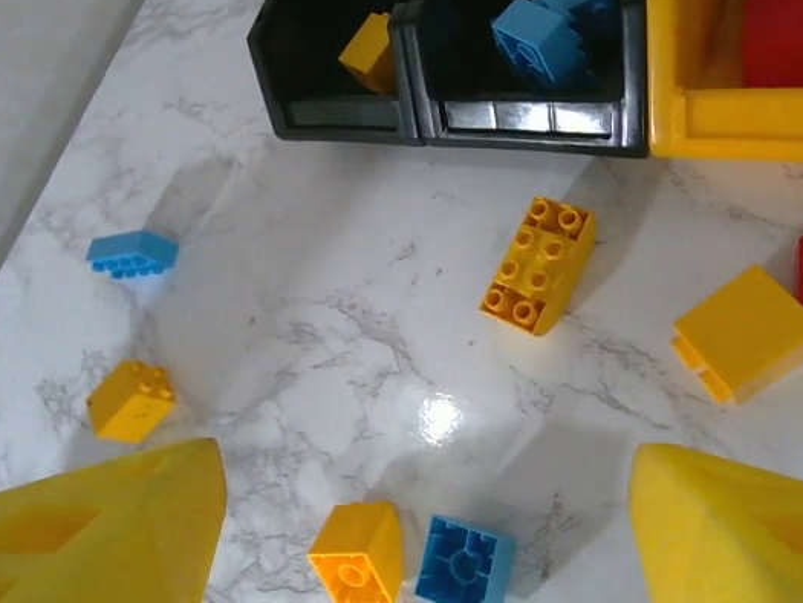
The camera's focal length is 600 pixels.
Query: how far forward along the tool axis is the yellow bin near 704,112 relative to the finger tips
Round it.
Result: 17 centimeters
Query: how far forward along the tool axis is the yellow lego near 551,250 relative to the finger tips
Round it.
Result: 18 centimeters
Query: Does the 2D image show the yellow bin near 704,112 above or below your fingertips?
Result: above
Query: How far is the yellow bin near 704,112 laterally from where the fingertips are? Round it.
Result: 11 centimeters right
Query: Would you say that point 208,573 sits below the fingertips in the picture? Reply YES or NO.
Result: YES
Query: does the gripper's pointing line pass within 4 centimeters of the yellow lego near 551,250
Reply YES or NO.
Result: NO
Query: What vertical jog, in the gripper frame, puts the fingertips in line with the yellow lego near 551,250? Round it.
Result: 5 centimeters down
